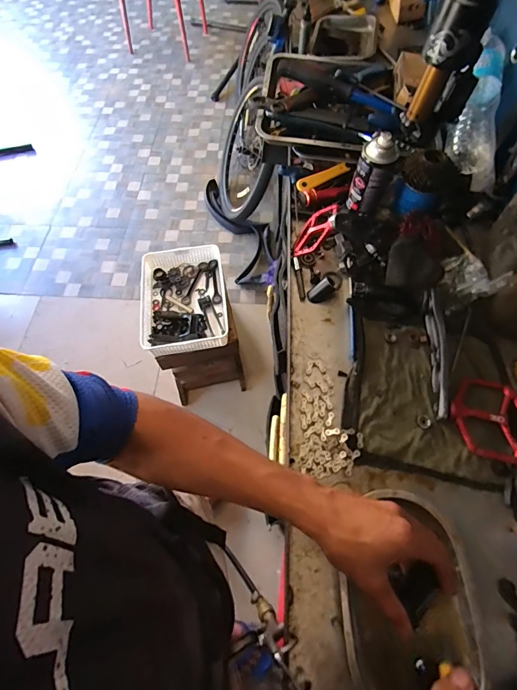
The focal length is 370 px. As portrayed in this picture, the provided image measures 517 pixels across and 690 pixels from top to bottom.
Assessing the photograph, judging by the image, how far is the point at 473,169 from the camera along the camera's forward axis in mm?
699

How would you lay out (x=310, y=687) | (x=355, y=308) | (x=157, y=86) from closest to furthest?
(x=310, y=687), (x=355, y=308), (x=157, y=86)

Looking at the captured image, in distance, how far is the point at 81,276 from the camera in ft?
5.554

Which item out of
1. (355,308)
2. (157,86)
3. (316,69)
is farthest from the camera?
(157,86)

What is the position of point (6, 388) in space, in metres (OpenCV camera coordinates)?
(-0.164, 0.024, 0.251)

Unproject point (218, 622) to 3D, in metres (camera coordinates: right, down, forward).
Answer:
(-0.047, 0.302, 0.500)

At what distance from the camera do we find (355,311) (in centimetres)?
64.3

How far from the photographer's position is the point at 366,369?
61.8cm

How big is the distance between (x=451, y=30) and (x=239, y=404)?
1.295 m

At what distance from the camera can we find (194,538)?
0.553 m

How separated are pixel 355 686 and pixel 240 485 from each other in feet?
0.916

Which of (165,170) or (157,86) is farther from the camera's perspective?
(157,86)

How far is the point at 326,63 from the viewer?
781 mm

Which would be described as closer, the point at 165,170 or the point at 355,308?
the point at 355,308

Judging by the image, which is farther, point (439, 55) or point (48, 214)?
point (48, 214)

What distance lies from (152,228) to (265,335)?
78.9 cm

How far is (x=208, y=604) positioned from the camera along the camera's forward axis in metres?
0.496

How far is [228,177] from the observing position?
6.028ft

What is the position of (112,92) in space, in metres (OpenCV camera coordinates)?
(-0.988, -1.714, 2.192)

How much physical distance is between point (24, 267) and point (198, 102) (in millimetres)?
1526

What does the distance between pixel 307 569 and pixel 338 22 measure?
136.9 cm

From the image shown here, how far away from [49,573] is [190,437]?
18.4 cm

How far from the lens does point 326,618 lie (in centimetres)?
52.7
